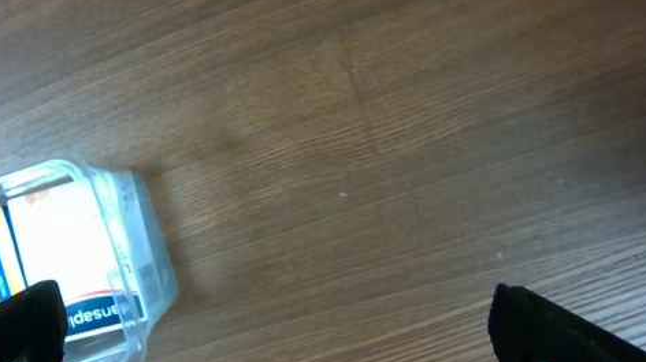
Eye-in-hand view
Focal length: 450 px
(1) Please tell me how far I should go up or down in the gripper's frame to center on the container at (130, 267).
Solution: down: 0.133 meters
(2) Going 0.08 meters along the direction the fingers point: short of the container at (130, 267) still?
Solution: yes
